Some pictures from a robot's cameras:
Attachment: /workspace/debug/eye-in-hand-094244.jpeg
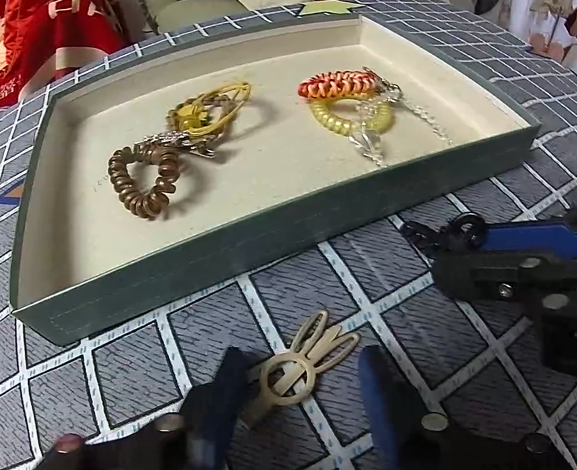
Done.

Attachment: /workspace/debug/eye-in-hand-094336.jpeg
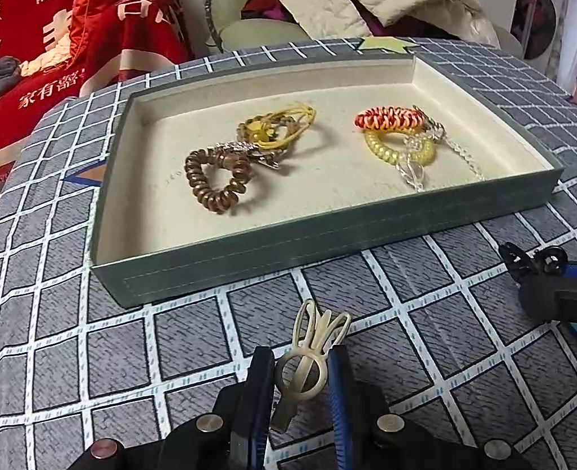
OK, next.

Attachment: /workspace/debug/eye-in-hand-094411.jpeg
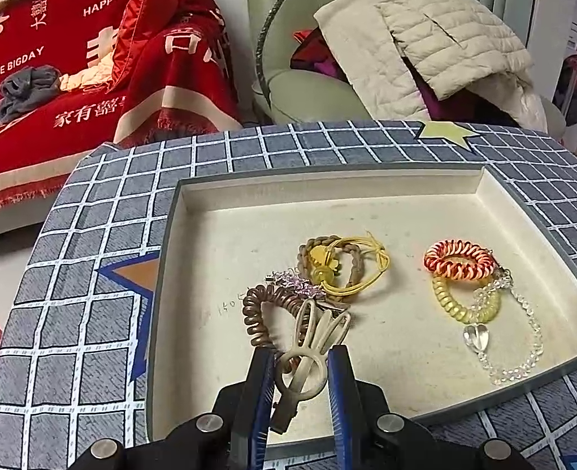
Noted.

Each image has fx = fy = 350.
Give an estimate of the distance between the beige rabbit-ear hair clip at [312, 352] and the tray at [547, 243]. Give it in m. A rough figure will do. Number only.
0.23
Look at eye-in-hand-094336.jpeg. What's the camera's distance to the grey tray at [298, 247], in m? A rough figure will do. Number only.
0.17
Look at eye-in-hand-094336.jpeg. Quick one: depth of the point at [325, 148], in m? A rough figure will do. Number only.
0.25
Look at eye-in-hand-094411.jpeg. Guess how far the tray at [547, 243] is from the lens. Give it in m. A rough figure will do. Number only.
0.23
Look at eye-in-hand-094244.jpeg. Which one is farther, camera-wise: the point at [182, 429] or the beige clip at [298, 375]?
beige clip at [298, 375]
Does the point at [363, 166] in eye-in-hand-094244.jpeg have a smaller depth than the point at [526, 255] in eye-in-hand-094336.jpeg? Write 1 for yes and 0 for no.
0
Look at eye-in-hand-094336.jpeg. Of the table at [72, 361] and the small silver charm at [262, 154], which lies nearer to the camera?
table
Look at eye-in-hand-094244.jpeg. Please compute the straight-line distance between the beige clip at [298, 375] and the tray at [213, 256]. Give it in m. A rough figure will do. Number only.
0.06
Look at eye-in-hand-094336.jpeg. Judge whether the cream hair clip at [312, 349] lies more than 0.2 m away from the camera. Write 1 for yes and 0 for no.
0
